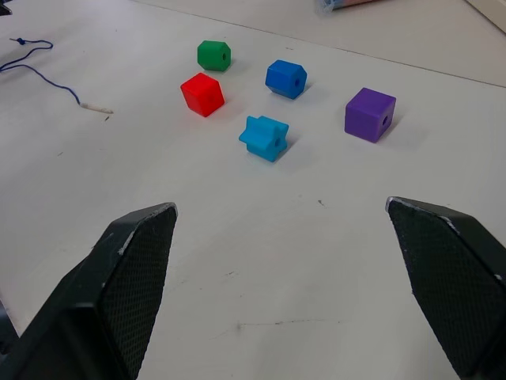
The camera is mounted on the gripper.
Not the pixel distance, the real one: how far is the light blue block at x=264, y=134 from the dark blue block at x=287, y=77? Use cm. 7.7 cm
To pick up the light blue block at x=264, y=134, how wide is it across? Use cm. 3.6 cm
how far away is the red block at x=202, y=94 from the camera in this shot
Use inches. 11.6 in
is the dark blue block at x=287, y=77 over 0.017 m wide yes
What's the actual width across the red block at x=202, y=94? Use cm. 3.9 cm
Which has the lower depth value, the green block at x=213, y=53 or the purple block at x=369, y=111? the purple block
